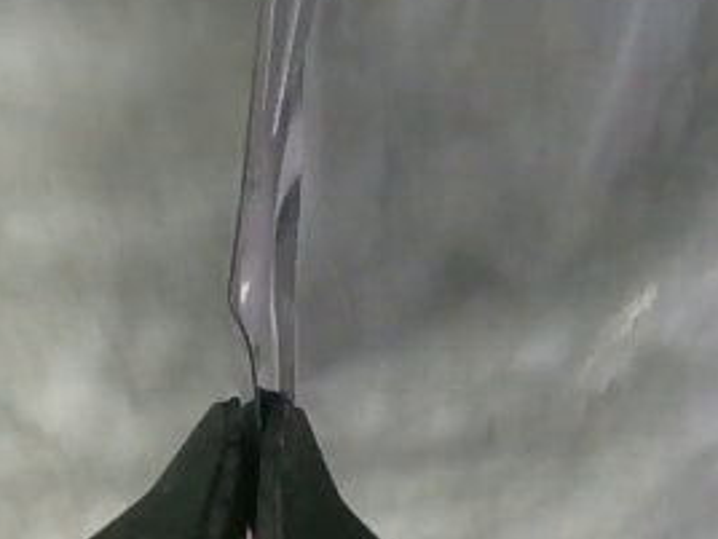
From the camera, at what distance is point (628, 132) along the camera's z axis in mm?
138

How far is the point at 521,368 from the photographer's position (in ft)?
0.543

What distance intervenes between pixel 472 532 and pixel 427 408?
0.039m

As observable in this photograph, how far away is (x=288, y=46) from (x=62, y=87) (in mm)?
26

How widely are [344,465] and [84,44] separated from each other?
3.42 inches

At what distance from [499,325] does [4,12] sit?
8.3 centimetres

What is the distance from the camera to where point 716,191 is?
148mm

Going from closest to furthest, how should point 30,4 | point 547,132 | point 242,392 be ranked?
point 30,4 → point 547,132 → point 242,392

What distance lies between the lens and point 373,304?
0.150 m

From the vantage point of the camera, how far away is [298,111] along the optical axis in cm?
12.5

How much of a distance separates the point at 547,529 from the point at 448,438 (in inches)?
1.53

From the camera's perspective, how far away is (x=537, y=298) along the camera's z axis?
155mm

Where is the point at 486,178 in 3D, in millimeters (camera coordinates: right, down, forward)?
(16, -12, 138)

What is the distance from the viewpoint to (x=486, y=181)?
0.454 feet

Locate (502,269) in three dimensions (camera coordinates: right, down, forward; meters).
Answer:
(0.020, 0.000, 0.150)

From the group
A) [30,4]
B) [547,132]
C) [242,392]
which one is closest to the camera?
[30,4]

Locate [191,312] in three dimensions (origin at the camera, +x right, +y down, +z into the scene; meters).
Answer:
(-0.023, 0.006, 0.144)

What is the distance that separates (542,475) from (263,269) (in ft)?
0.241

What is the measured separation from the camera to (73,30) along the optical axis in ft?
0.370

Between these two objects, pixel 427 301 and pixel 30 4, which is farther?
pixel 427 301

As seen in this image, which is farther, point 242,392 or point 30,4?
point 242,392

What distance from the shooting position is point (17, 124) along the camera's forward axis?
0.119 m
